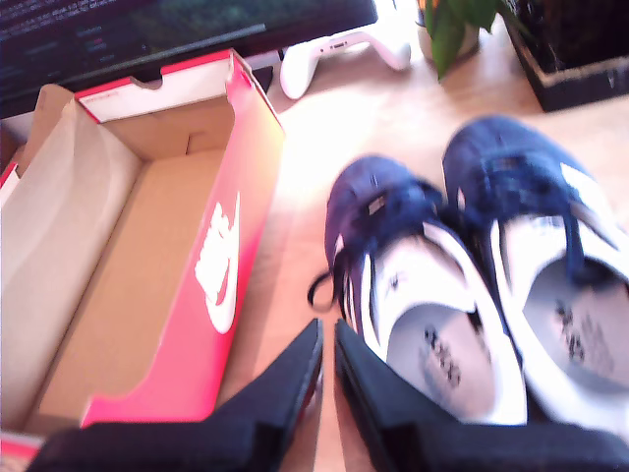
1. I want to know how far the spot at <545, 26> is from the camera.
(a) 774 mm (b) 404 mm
(b) 404 mm
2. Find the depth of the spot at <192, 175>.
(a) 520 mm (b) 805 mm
(a) 520 mm
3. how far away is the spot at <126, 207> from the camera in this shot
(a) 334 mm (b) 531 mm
(b) 531 mm
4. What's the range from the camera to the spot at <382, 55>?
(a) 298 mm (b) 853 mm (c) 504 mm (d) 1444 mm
(c) 504 mm
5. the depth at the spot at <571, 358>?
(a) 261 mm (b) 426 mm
(a) 261 mm
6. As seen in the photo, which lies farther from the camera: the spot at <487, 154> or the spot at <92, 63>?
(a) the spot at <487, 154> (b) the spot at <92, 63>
(b) the spot at <92, 63>
